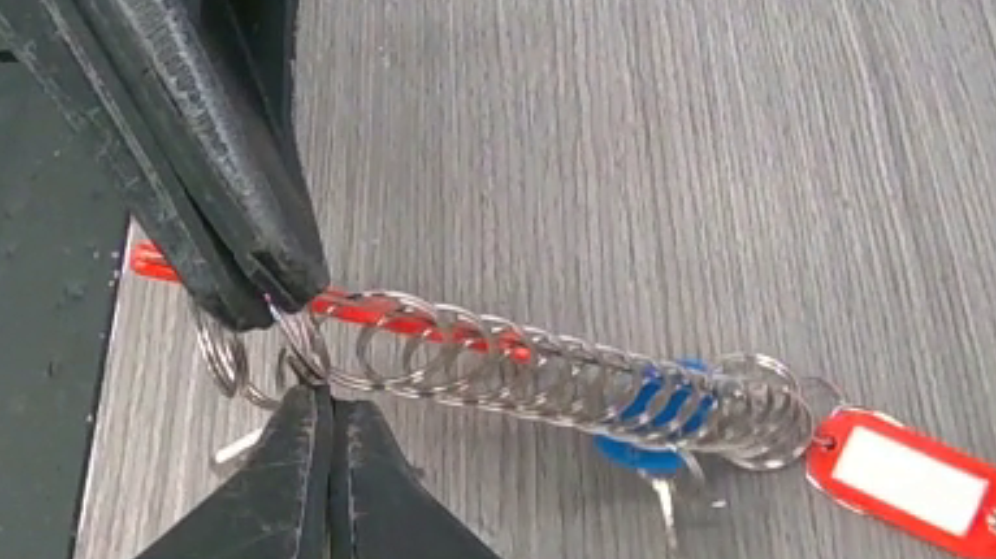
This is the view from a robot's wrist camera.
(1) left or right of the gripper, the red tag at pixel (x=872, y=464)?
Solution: Right.
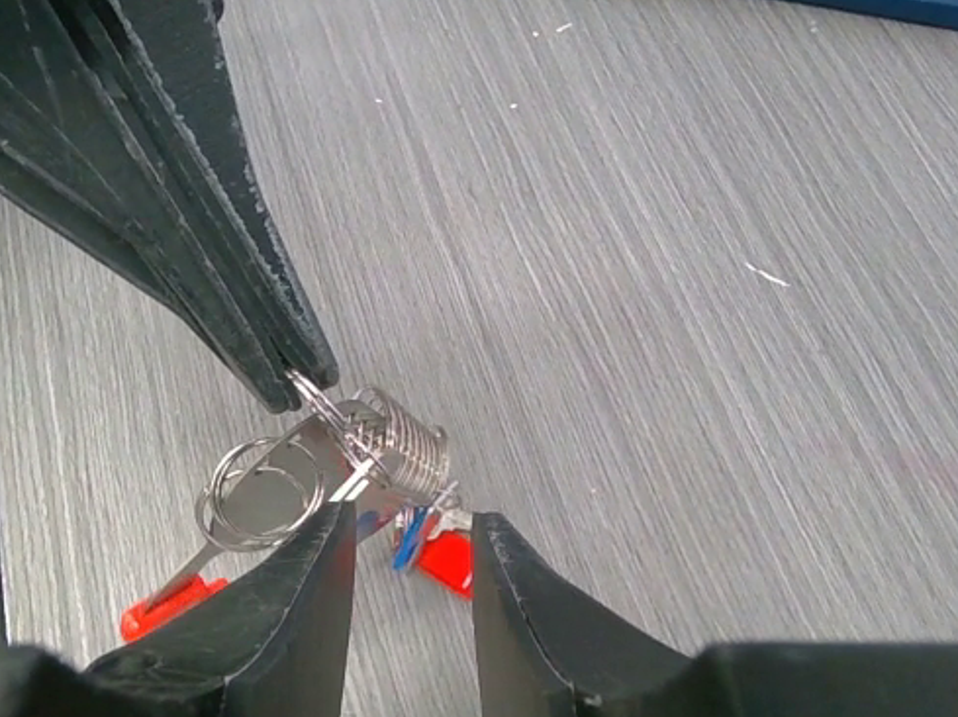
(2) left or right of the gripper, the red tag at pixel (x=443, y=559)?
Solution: Right.
